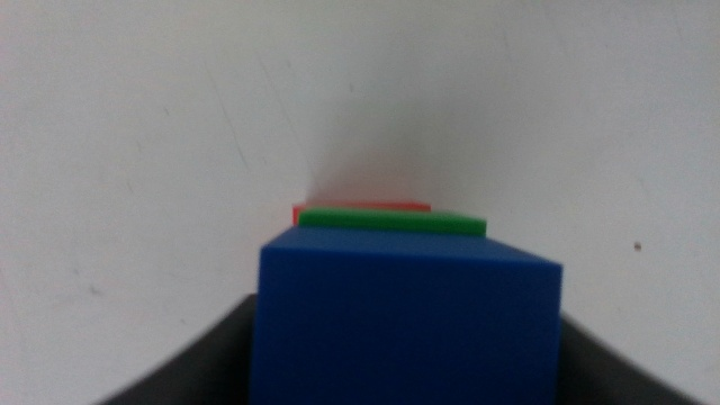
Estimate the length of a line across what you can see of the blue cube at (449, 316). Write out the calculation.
Actual span ≈ 5.9 cm
Endpoints: (257, 316), (558, 316)
Apparent span = 558 - 257 = 301 px
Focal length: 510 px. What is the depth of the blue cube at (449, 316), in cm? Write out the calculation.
Depth = focal length * actual span / apparent span = 510 * 5.9 / 301 = 10.0 cm
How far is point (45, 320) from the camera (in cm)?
23.0
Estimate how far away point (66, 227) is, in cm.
22.9
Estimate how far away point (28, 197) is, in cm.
22.7
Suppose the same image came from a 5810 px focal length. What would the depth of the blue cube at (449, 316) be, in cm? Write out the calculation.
Depth = focal length * actual span / apparent span = 5810 * 5.9 / 301 = 113.9 cm
